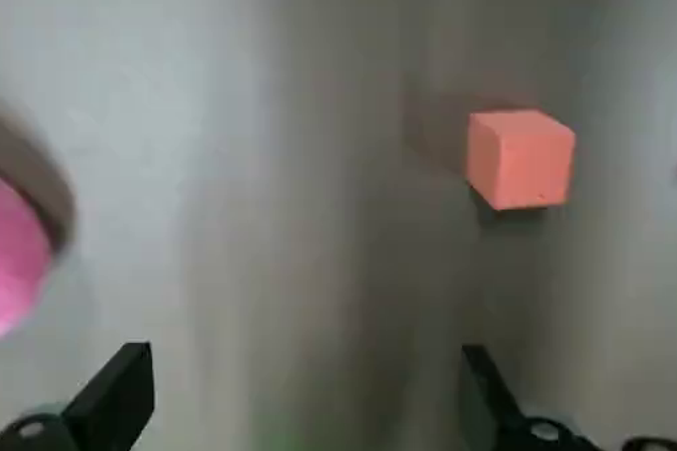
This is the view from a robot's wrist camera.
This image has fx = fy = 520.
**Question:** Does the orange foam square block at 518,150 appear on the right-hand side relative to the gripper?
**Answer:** Yes

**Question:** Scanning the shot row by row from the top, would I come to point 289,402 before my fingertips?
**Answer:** No

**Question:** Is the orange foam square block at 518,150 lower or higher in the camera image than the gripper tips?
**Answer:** Higher

